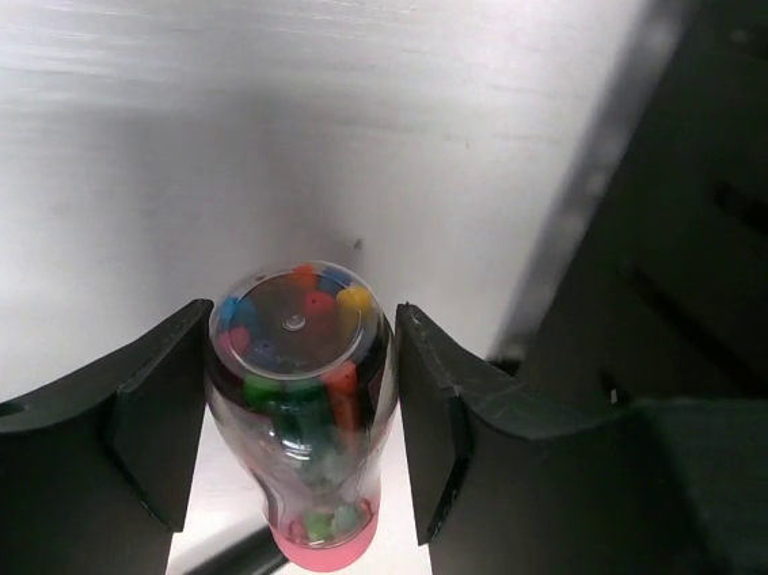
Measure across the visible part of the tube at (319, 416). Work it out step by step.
Real size ≈ 4.4 cm
Opposite edges: (213, 416), (391, 416)
Size in pixels = 391 − 213 = 178 px
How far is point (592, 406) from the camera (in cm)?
16.4
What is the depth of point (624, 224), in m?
0.15
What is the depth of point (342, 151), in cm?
15.6
